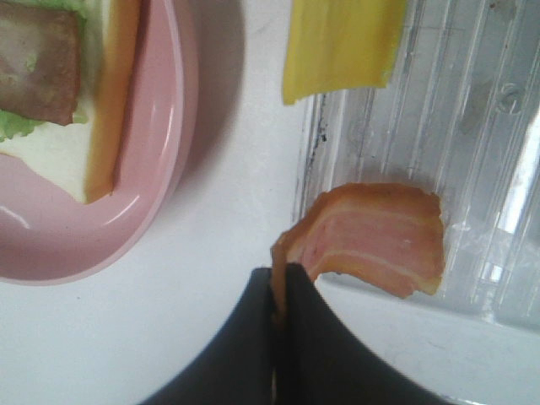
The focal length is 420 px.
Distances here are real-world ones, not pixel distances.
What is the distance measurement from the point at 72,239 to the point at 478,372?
0.675ft

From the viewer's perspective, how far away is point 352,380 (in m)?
0.066

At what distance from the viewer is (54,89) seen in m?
0.163

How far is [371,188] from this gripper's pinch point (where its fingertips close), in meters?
0.072

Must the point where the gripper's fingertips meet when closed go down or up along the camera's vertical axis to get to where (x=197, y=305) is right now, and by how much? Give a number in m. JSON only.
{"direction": "down", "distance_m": 0.031}

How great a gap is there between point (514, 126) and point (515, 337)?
0.092 m

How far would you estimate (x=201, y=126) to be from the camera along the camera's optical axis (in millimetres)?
192

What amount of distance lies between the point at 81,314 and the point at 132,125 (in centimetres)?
12.4

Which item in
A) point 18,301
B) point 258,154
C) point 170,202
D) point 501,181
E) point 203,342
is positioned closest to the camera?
point 501,181

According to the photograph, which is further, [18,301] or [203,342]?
[18,301]

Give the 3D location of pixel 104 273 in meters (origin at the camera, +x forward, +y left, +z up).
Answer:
(0.233, 0.091, -0.048)

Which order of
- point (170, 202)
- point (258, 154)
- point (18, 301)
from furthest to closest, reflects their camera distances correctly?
point (18, 301), point (170, 202), point (258, 154)

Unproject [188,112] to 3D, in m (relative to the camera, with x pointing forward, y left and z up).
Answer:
(0.159, 0.031, 0.028)

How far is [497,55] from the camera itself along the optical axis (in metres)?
0.152

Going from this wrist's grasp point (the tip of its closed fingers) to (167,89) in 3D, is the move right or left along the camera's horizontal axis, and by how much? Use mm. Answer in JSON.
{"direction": "left", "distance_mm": 44}

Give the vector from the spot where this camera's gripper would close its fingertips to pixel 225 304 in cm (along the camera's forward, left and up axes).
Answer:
(9.8, 2.3, -2.9)

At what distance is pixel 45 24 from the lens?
15.7 centimetres

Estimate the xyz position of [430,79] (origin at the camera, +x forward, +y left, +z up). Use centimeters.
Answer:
(16.0, -6.1, 4.1)

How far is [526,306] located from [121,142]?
7.50 inches

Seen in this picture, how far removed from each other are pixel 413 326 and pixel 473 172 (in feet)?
0.252

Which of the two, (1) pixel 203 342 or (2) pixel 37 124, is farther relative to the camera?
(1) pixel 203 342

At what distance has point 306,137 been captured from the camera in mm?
181

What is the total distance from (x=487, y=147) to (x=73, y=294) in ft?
0.737

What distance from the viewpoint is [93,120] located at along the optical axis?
0.176m

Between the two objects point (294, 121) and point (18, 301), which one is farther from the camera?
point (18, 301)

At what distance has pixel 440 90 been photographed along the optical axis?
161mm

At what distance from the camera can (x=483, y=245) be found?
17.4 cm
